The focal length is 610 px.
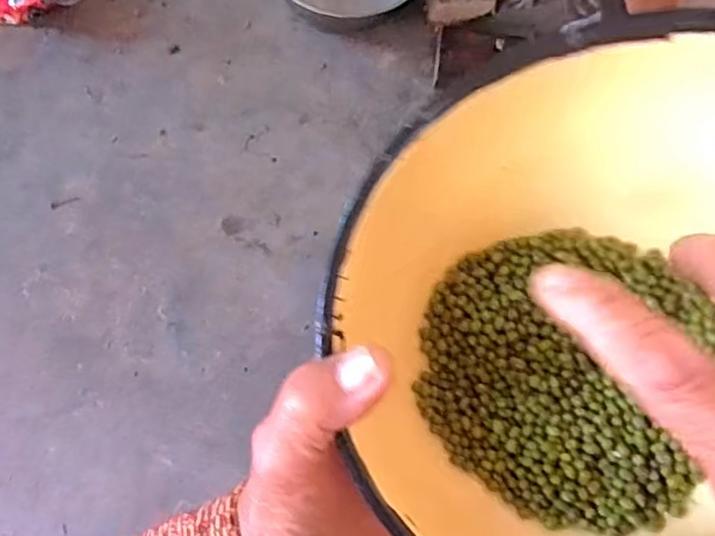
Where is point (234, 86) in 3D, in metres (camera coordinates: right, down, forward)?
(-0.237, -0.336, 1.129)

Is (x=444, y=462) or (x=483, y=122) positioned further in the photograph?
(x=444, y=462)

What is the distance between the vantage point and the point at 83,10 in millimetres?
1142

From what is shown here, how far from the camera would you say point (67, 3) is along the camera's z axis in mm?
1124

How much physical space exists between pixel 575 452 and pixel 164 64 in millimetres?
1109

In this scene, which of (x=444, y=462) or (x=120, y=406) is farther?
(x=120, y=406)

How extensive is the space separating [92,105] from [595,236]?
1071mm

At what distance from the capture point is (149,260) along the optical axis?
39.10 inches

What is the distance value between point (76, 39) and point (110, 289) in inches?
20.16

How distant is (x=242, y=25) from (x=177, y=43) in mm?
128

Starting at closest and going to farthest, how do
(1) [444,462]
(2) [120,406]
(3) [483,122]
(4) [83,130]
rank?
(3) [483,122] < (1) [444,462] < (2) [120,406] < (4) [83,130]

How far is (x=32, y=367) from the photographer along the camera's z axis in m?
0.911

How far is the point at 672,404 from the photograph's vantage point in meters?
0.163

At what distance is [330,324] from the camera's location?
0.643 ft

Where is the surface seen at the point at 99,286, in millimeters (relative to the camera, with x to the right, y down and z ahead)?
(-443, 31, 976)

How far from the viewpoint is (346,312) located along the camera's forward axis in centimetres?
20.2

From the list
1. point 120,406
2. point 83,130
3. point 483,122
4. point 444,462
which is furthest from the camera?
point 83,130

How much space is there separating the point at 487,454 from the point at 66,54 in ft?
3.843

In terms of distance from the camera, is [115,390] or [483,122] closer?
[483,122]

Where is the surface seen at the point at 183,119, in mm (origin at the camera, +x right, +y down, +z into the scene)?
(-326, -273, 1099)

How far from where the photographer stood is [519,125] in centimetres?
20.8

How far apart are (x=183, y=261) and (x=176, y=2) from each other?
1.770 feet

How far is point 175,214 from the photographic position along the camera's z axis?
1.016 metres
